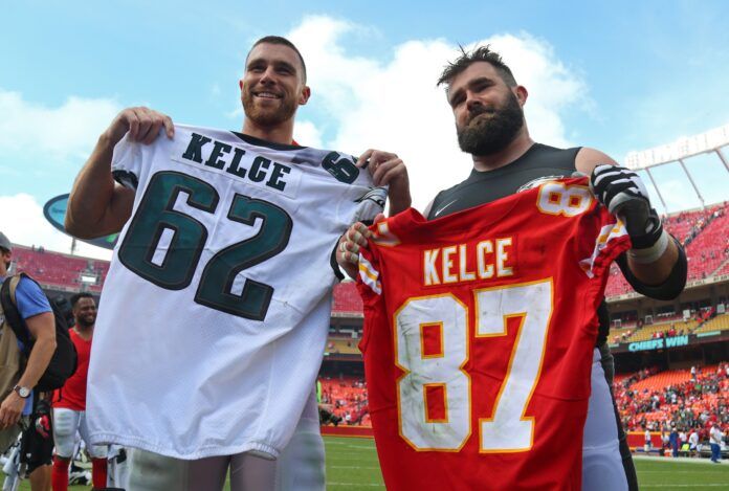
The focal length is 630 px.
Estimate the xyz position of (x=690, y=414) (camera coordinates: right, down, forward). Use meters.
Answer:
(13.32, 6.88, 25.56)

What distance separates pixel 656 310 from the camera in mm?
36875

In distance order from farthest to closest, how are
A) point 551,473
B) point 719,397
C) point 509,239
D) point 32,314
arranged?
point 719,397 > point 32,314 > point 509,239 > point 551,473

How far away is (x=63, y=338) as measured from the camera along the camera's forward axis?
166 inches

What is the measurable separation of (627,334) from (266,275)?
37.6 m

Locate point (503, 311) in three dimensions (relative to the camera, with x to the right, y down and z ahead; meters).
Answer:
(0.52, 0.25, 2.36)

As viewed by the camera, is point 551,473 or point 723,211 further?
point 723,211

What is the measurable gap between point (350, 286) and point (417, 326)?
51.3 m

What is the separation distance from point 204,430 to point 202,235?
713 millimetres

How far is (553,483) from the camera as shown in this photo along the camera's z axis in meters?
2.01

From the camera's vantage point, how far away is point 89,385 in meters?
2.21

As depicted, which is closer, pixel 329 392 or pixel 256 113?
pixel 256 113

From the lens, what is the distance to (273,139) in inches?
104

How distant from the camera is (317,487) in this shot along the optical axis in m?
2.13

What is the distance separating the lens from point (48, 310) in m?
3.76

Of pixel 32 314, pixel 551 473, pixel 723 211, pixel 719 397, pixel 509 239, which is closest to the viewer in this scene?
pixel 551 473

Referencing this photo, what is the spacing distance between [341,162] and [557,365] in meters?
1.19

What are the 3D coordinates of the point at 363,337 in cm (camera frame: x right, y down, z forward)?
(0, 37, 250)

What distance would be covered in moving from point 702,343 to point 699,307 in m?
2.79

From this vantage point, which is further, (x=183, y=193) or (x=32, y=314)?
(x=32, y=314)

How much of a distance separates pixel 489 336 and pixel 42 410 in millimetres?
3073

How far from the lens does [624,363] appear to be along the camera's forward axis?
3769 cm

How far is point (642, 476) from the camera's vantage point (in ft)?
39.0
